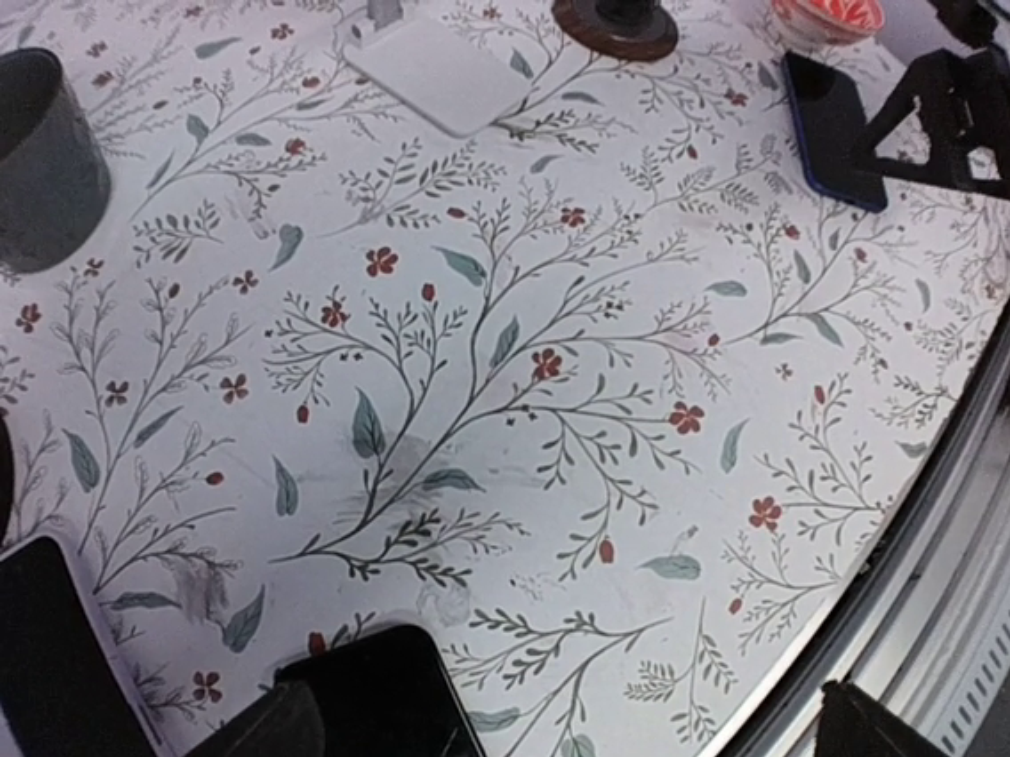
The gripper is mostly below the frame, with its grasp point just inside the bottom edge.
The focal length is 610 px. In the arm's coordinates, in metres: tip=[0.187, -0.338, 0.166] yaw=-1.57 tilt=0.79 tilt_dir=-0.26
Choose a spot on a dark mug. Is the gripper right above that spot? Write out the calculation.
Dark mug: at (48, 226)
Where the gripper would land: (471, 654)
Gap right in the picture ≈ -0.227 m
Gap up in the picture ≈ 0.175 m
Picture right, in the arm's axes = (cos(yaw), sin(yaw)) = (cos(-1.57), sin(-1.57)) = (0.001, -1.000)
Picture up, in the arm's axes = (-sin(yaw), cos(yaw)) = (1.000, 0.001)
Move = gap right · picture right + gap up · picture up = -0.227 · (0.001, -1.000) + 0.175 · (1.000, 0.001) = (0.175, 0.227) m
Target = tip + move = (0.187, -0.338) + (0.175, 0.227) = (0.362, -0.111) m
Length of the move = √(0.175² + 0.227²) = 0.287 m
Lined up (within 0.02 m)? 0.287 ≥ 0.02, so no
